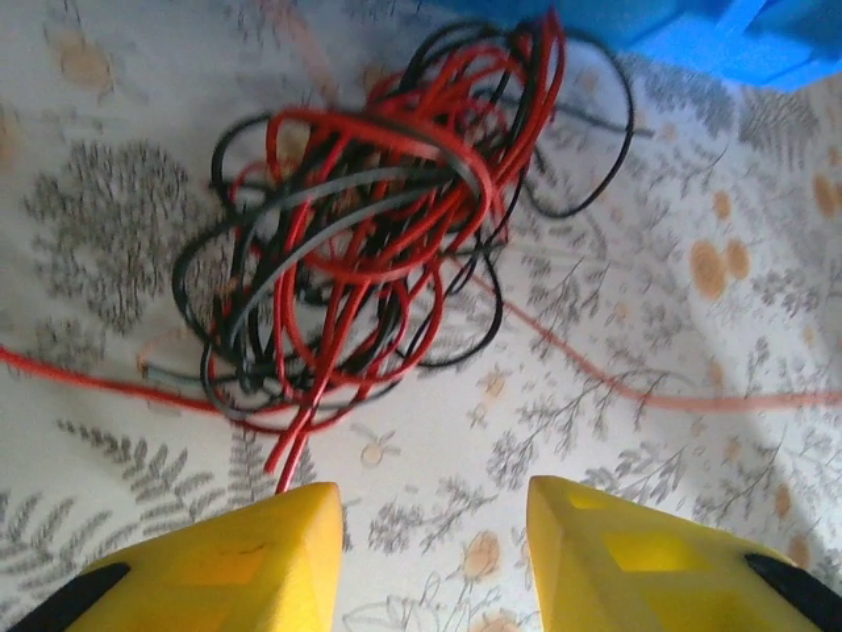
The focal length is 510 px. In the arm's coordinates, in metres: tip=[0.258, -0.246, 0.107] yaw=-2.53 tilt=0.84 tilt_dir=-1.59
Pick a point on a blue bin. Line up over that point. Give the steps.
Blue bin: at (782, 45)
Spot straight below the gripper: (283, 469)
Error right in the picture ≈ 0.269 m
Error up in the picture ≈ 0.229 m
Picture right, in the arm's axes = (cos(yaw), sin(yaw)) = (cos(-2.53), sin(-2.53)) = (-0.819, -0.574)
Picture up, in the arm's axes = (-sin(yaw), cos(yaw)) = (0.574, -0.819)
Move = error right · picture right + error up · picture up = 0.269 · (-0.819, -0.574) + 0.229 · (0.574, -0.819) = (-0.089, -0.342) m
Goal = tip + move = (0.258, -0.246) + (-0.089, -0.342) = (0.169, -0.588) m
Length of the move = √((-0.089)² + (-0.342)²) = 0.353 m
Lined up already (within 0.02 m)? 0.353 ≥ 0.02, so no
